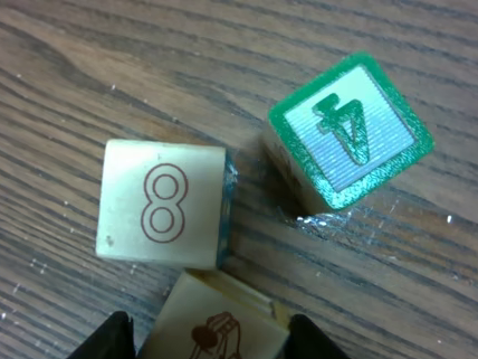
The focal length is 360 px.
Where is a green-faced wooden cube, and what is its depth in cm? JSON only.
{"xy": [347, 135], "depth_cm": 8.5}
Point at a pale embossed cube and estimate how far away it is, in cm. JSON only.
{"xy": [169, 180], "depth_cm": 8.8}
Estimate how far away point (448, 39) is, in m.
0.114
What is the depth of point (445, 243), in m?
0.110
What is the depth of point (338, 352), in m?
0.071
